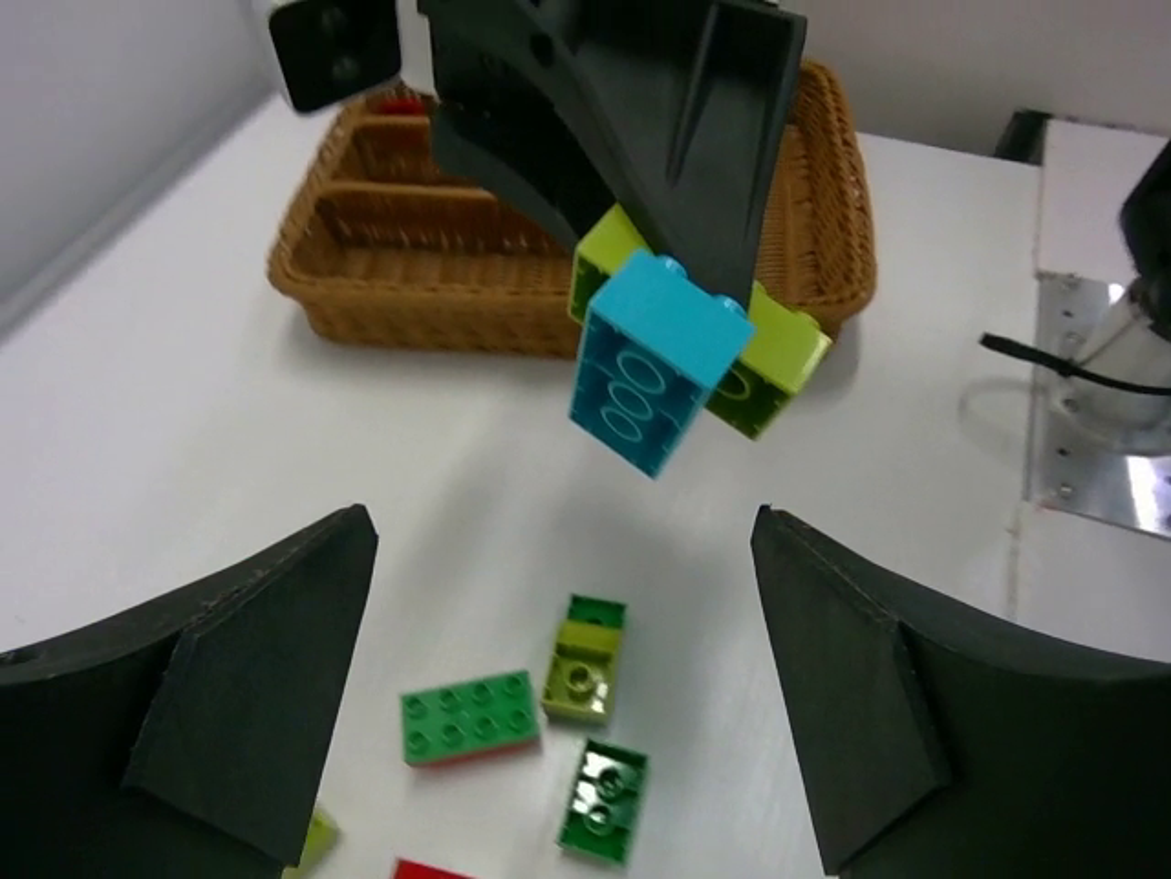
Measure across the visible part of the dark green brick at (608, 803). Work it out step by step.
Physical span ~ 3.0 cm
Endpoints: (571, 793), (636, 812)
Span in pixels = sqrt((636 - 571)**2 + (812 - 793)**2) = 68 px
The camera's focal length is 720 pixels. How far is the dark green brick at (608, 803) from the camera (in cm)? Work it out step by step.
Distance = focal length * physical span / span in pixels = 720 * 3.0 / 68 = 31.8 cm
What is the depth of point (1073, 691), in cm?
5.3
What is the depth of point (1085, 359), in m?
0.43
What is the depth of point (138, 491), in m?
0.45
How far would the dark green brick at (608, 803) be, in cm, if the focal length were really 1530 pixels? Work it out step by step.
Distance = focal length * physical span / span in pixels = 1530 * 3.0 / 68 = 67.5 cm
